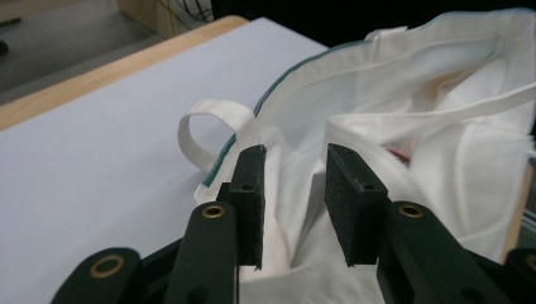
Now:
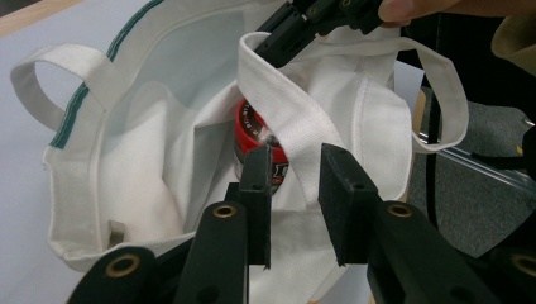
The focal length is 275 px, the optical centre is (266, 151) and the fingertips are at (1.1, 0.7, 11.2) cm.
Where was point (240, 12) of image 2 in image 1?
[356, 72]
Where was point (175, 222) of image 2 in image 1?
[284, 258]
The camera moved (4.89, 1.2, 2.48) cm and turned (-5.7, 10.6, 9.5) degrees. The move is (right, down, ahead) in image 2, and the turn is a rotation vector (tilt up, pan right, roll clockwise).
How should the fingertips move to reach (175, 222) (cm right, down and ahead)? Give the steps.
In image 1: (284, 258)
Lens distortion: small
Without the rotation = (284, 258) rotated by (5.7, -10.6, -9.5) degrees = (248, 227)
Disparity in x = 248 - 175 = 73 px
Pixels from centre = 248 - 266 = -18 px
Depth = (focal length * move right - pixels from centre * move ahead) / disparity = (275 * 4.89 - (-18) * 2.48) / 73 = (1344.75 - (-44.64)) / 73 = 1389.39 / 73 = 19.0 cm
Right of the camera = (x - centre x) * depth / focal length = (175 - 266) * 19.0 / 275 = -6.3 cm
Down from the camera = (y - centre y) * depth / focal length = (222 - 151) * 19.0 / 275 = 4.9 cm
From the fingertips = (right, down, depth) - fingertips = (-6.3, 4.9, 19.0) - (1.1, 0.7, 11.2) = (-7.4, 4.2, 7.8) cm
Between the fingers? no
